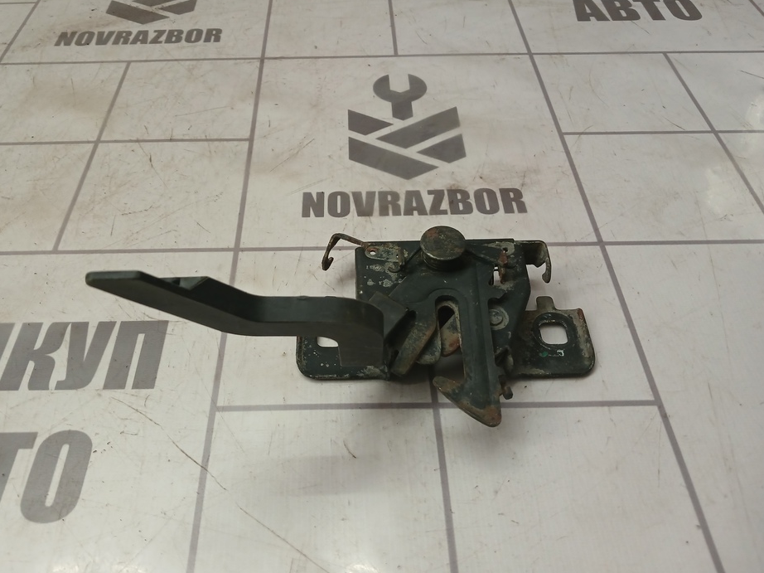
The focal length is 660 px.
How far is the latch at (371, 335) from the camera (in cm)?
30.0
